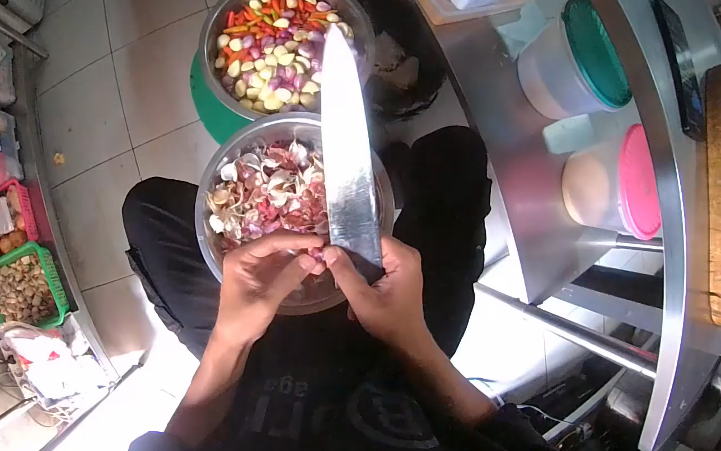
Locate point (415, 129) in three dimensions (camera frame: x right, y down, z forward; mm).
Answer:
(202, -328, 1165)

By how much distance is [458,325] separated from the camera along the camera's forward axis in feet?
1.723

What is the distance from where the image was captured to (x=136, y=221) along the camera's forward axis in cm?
50.5

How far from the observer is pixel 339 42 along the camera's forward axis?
0.237 meters

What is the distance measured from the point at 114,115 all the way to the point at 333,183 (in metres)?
1.081

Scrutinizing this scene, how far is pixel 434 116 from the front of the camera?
1.202m

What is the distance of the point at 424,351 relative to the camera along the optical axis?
34.2 cm

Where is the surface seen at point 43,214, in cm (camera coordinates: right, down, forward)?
(-97.4, -0.1, 72.8)

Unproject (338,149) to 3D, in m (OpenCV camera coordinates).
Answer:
(-0.018, -0.064, 0.287)

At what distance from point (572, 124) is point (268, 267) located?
898mm

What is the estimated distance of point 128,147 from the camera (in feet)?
3.098

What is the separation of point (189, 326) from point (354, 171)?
14.61 inches

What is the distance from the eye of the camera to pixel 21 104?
0.738 m

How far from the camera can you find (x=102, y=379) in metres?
0.745

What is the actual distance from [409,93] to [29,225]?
123.2 centimetres

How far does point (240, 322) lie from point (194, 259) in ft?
0.792

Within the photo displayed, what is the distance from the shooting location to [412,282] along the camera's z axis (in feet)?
1.107
